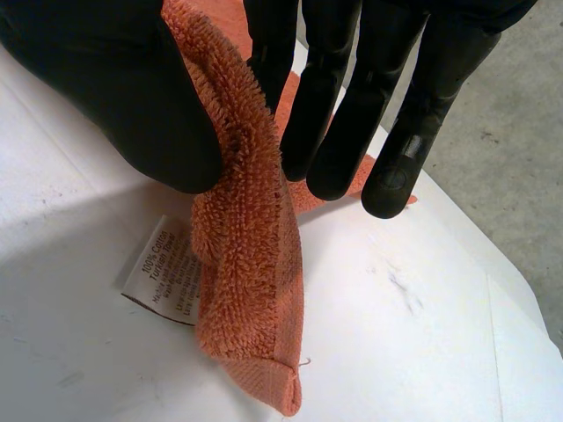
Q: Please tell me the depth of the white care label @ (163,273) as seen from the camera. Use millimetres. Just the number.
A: 150
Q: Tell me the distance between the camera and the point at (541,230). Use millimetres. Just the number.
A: 551
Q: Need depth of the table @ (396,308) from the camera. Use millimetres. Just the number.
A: 248
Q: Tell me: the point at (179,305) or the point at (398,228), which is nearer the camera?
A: point at (179,305)
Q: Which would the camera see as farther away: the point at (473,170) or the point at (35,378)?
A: point at (473,170)
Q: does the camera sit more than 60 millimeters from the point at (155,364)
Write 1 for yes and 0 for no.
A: 1
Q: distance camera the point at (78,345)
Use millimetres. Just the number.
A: 115
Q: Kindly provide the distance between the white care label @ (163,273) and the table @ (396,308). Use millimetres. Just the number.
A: 172
